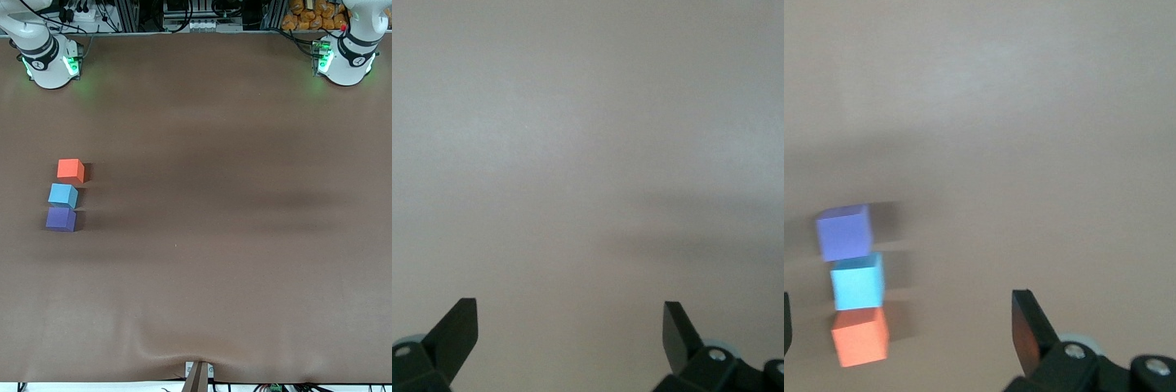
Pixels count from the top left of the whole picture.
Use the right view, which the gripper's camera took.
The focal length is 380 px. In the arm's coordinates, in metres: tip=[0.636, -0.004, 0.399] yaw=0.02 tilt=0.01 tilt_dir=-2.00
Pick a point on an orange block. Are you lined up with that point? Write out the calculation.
Orange block: pixel (860, 337)
Spot straight below the gripper: (917, 167)
Offset right in the image ≈ -0.084 m
Offset up in the image ≈ -0.234 m
Image right, in the arm's axes = (cos(yaw), sin(yaw)) = (cos(0.02), sin(0.02)) = (1.000, 0.020)
Image up, in the arm's axes = (-sin(yaw), cos(yaw)) = (-0.020, 1.000)
Move = offset right × image right + offset up × image up = -0.084 × (1.000, 0.020) + (-0.234) × (-0.020, 1.000) = (-0.079, -0.236) m
New position = tip + move = (0.636, -0.004) + (-0.079, -0.236) = (0.557, -0.240) m
Distance to move = √((-0.079)² + (-0.236)²) = 0.249 m
Lined up (within 0.02 m)? 0.249 ≥ 0.02, so no
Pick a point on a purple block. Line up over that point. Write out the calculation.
Purple block: pixel (845, 231)
Spot straight below the gripper: (917, 167)
Offset right in the image ≈ -0.098 m
Offset up in the image ≈ -0.079 m
Image right, in the arm's axes = (cos(yaw), sin(yaw)) = (cos(0.02), sin(0.02)) = (1.000, 0.020)
Image up, in the arm's axes = (-sin(yaw), cos(yaw)) = (-0.020, 1.000)
Move = offset right × image right + offset up × image up = -0.098 × (1.000, 0.020) + (-0.079) × (-0.020, 1.000) = (-0.096, -0.081) m
New position = tip + move = (0.636, -0.004) + (-0.096, -0.081) = (0.540, -0.085) m
Distance to move = √((-0.096)² + (-0.081)²) = 0.126 m
Lined up already (within 0.02 m)? 0.126 ≥ 0.02, so no
